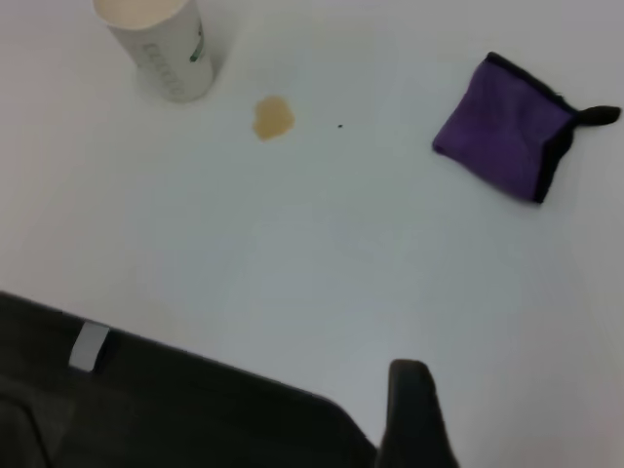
For a loop over y counting down from height-1 in top-left-origin pixel coordinates, which is reached first, the cup or the purple rag?
the purple rag
To narrow the gap between the stain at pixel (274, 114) and the cup by nudging only the cup, which side of the cup do you touch, right or left, in the camera's view?
left
Suppose the frame were flipped horizontally; would the cup then be rightward of the stain?
yes
If the photo were read like a map with north at the top, which of the cup or the stain would be further south?
the stain
